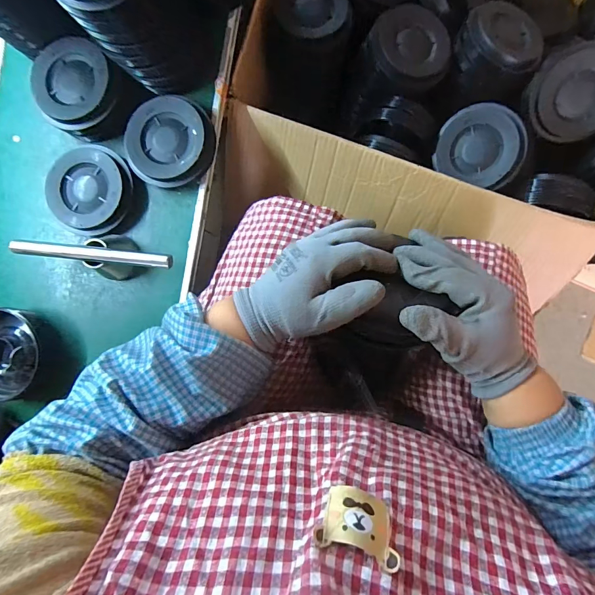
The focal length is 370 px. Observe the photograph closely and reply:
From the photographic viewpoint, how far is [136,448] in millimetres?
300

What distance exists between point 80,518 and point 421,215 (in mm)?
513

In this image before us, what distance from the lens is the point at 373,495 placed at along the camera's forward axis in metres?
0.22

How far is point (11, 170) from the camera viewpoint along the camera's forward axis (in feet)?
1.78

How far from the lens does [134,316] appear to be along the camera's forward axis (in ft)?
1.73

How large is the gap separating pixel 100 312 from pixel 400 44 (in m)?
0.57

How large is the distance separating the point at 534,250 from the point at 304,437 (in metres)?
0.45

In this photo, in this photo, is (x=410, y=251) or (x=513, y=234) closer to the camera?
(x=410, y=251)

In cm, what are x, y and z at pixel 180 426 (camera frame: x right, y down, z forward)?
(-9.3, 10.3, 29.6)

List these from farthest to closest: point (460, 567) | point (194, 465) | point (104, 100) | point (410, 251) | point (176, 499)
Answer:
point (104, 100) → point (410, 251) → point (194, 465) → point (176, 499) → point (460, 567)

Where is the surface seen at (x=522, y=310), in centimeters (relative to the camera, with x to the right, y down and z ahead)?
(24.8, 1.4, 39.5)

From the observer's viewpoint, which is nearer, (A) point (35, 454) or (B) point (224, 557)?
(B) point (224, 557)

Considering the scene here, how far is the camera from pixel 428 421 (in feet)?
1.25

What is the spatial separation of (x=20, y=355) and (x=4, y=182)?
0.25 m

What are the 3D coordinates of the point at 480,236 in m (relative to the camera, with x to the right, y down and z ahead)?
(0.269, -0.091, 0.527)

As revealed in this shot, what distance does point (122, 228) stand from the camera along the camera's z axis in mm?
544

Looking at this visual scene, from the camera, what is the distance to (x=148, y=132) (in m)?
0.50

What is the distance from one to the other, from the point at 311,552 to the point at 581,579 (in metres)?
0.16

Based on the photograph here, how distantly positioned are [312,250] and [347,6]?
0.47 metres

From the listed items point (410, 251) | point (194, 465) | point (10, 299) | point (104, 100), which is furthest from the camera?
point (10, 299)

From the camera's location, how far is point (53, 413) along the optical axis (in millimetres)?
292

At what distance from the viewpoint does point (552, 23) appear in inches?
25.25

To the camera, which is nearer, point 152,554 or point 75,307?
point 152,554
